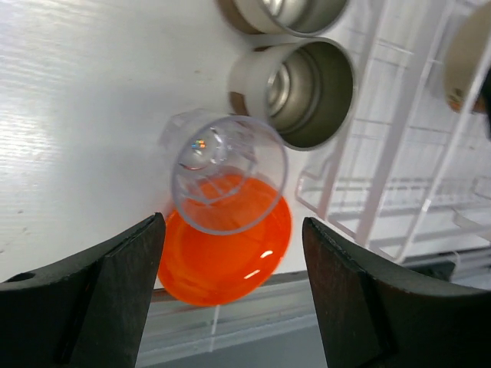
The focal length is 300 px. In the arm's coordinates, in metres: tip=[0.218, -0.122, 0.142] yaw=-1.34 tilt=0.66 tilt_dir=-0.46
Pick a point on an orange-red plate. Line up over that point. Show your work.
Orange-red plate: at (207, 270)
Spot straight below the gripper: (170, 151)
Gap right in the image ≈ 0.027 m
Gap up in the image ≈ -0.135 m
Image right, in the arm's axes = (cos(yaw), sin(yaw)) = (cos(-1.34), sin(-1.34)) = (0.229, -0.973)
Image up, in the arm's axes = (-sin(yaw), cos(yaw)) = (0.973, 0.229)
Move = gap right × image right + gap up × image up = 0.027 × (0.229, -0.973) + (-0.135) × (0.973, 0.229) = (-0.125, -0.057) m
Goal = tip + move = (0.218, -0.122) + (-0.125, -0.057) = (0.093, -0.179) m
Length of the move = √((-0.125)² + (-0.057)²) = 0.137 m
Already lined up (within 0.02 m)? 0.137 ≥ 0.02, so no
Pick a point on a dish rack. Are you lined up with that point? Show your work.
Dish rack: at (401, 180)
Spot straight below the gripper: (170, 151)
Gap right in the image ≈ 0.321 m
Gap up in the image ≈ -0.081 m
Image right, in the arm's axes = (cos(yaw), sin(yaw)) = (cos(-1.34), sin(-1.34)) = (0.229, -0.973)
Image up, in the arm's axes = (-sin(yaw), cos(yaw)) = (0.973, 0.229)
Move = gap right × image right + gap up × image up = 0.321 × (0.229, -0.973) + (-0.081) × (0.973, 0.229) = (-0.005, -0.331) m
Goal = tip + move = (0.218, -0.122) + (-0.005, -0.331) = (0.213, -0.453) m
Length of the move = √((-0.005)² + (-0.331)²) = 0.331 m
Lined up (within 0.02 m)? 0.331 ≥ 0.02, so no
